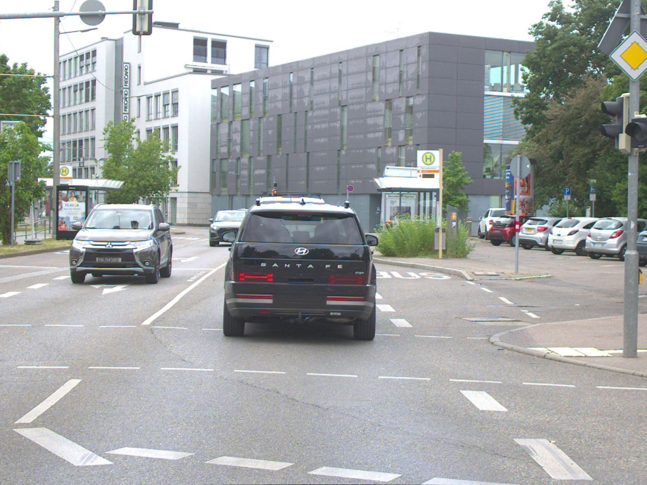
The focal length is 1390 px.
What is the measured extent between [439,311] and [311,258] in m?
8.03

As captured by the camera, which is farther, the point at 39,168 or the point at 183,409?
the point at 39,168

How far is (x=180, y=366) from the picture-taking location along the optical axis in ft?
45.8

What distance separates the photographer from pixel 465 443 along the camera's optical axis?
9717mm

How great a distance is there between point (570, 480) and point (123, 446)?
297cm

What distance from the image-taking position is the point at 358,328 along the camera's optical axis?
16.3m

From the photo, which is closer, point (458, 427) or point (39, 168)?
point (458, 427)

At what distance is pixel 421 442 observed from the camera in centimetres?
963

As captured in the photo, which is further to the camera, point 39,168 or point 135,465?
point 39,168

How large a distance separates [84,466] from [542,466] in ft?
9.44

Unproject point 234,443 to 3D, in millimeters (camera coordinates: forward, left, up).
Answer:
(9395, 604, -1356)

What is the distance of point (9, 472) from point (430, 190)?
41443 millimetres

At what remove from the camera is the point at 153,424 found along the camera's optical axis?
10.2m

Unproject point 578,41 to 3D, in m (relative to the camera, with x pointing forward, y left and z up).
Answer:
(62.31, -11.47, 9.00)

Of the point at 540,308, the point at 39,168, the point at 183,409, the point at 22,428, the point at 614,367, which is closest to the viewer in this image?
the point at 22,428

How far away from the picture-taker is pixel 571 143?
59.9 metres

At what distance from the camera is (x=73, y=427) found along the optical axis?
10.0m

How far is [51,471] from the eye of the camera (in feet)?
27.2

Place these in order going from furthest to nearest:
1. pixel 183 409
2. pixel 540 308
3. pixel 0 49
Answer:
pixel 0 49, pixel 540 308, pixel 183 409

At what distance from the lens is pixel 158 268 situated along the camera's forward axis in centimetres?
2879

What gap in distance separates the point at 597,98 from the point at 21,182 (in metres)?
24.6

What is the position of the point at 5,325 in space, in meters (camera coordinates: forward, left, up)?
(18.68, 4.29, -1.12)

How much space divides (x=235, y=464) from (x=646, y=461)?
2.66 metres
